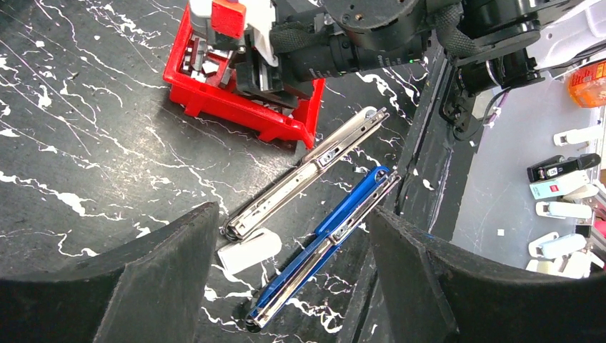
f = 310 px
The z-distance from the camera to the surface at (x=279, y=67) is 243 mm.
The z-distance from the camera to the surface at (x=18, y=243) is 270 mm.
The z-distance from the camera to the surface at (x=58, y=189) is 287 mm.
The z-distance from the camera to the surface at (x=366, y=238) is 442 mm.
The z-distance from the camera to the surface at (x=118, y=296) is 67 mm.
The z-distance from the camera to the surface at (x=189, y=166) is 343 mm.
